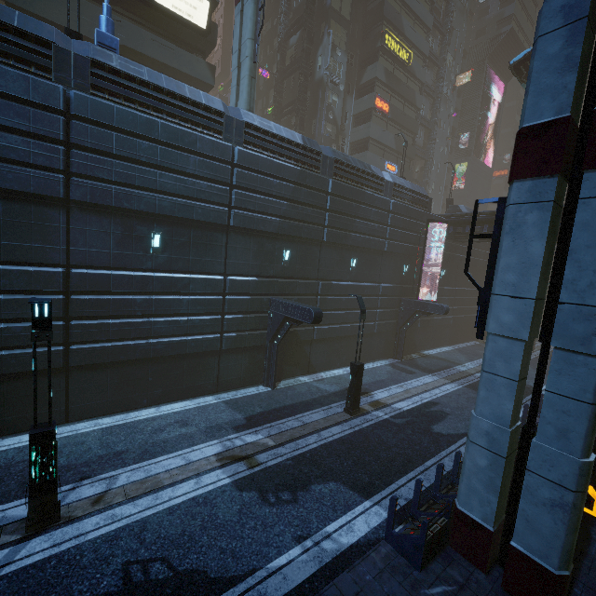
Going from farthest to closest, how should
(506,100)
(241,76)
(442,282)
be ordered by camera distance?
(506,100), (442,282), (241,76)

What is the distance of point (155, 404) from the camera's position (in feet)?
44.0

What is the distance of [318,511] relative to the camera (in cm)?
841

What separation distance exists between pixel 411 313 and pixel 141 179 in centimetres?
1926

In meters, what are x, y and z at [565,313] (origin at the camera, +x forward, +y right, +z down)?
(5.87, 5.27, 0.30)

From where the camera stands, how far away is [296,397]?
1548cm

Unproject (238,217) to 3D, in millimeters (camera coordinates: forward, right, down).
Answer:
(14180, -2814, -3833)

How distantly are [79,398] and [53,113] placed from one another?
1013 cm

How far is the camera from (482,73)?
4822 centimetres

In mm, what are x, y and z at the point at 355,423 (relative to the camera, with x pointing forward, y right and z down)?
(13414, 2578, 5638)

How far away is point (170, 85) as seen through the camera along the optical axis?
12281 mm

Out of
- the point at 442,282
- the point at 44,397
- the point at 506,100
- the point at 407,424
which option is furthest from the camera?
the point at 506,100

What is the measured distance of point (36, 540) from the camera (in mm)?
6898

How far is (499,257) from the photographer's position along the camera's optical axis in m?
6.82

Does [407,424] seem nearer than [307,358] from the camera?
Yes

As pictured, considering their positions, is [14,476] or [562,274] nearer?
[562,274]

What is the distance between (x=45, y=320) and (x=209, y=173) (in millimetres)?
8891

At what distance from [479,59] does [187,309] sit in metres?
63.2

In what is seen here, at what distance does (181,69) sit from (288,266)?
18.1 metres

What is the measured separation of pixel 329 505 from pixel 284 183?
45.4 feet

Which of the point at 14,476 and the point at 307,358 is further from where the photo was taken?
the point at 307,358

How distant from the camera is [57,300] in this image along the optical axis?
1048 cm

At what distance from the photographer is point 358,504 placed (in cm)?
882
